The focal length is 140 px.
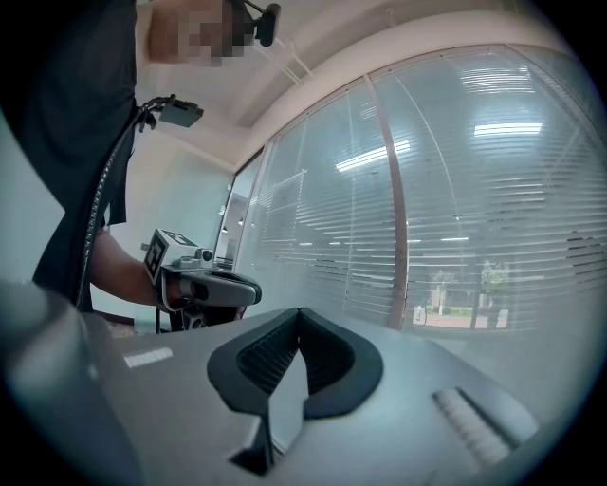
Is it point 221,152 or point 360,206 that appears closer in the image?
point 360,206

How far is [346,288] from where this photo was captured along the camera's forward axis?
0.46 metres

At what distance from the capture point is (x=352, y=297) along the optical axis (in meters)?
0.44

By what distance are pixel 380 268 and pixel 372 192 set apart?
0.27m

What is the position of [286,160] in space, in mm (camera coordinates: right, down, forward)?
(-108, -563, 952)

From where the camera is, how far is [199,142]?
5.258ft

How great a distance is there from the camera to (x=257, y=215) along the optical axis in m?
1.03

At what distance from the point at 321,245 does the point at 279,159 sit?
2.759 feet

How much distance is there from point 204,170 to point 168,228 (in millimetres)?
891

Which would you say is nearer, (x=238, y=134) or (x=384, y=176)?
(x=384, y=176)

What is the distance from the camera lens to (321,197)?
63.8cm

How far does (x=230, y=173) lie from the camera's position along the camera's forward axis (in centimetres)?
187.2

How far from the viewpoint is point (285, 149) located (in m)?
1.03

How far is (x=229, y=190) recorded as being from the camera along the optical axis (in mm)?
1857

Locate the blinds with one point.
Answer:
(493, 210)

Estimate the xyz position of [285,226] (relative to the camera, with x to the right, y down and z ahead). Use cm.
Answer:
(-8.7, -7.0, 77.0)

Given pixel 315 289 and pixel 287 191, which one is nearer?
pixel 315 289

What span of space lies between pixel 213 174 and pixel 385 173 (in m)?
2.08
